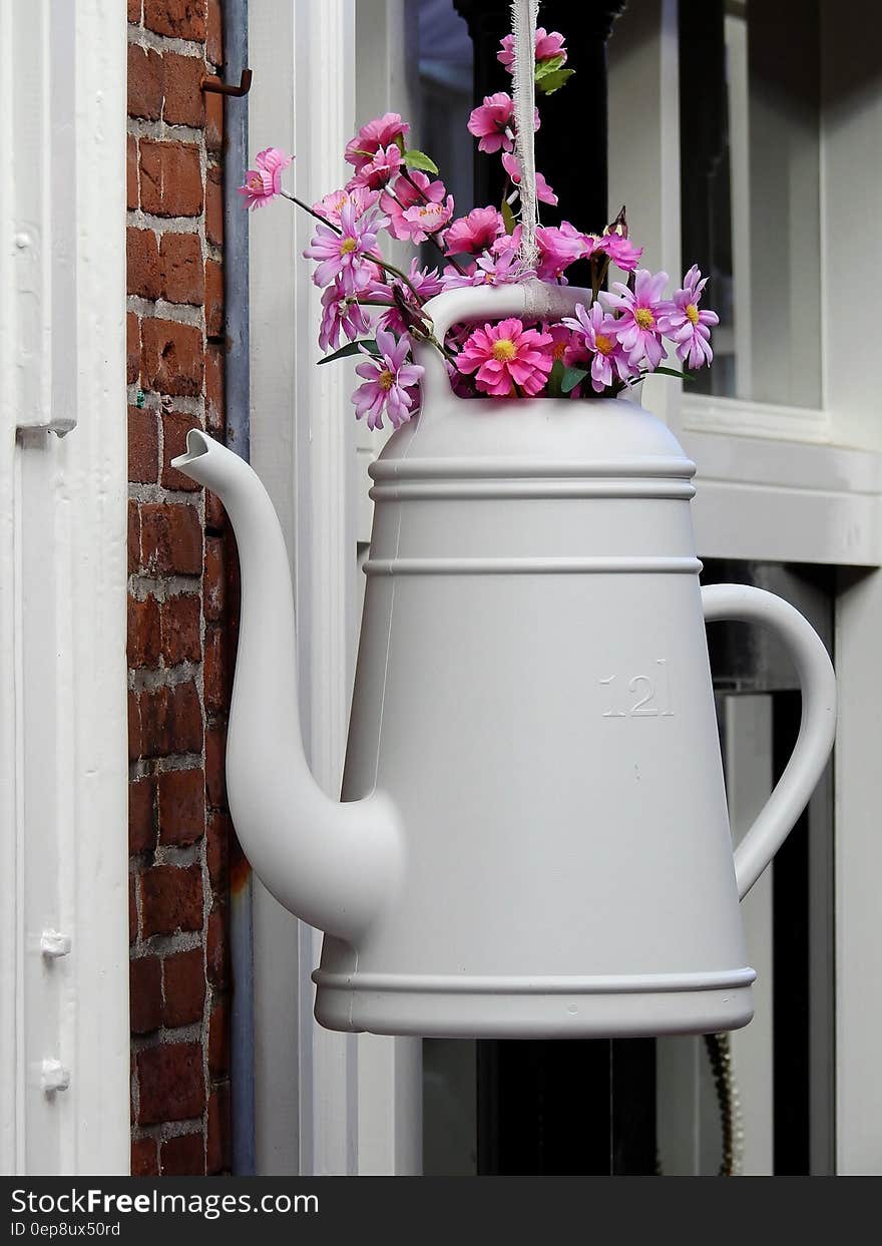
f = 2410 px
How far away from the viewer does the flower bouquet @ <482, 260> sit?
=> ~139 cm
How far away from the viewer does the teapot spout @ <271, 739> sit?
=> ~135 cm
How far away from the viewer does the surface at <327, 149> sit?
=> ~174 cm
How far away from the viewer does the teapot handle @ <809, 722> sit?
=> ~145 cm
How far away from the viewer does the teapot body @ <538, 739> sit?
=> ~130 cm
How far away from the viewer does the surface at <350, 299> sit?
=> ~137 cm
